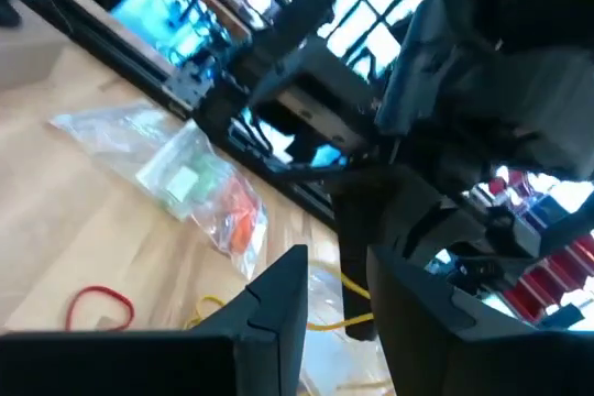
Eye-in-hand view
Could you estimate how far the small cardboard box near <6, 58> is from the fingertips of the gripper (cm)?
34

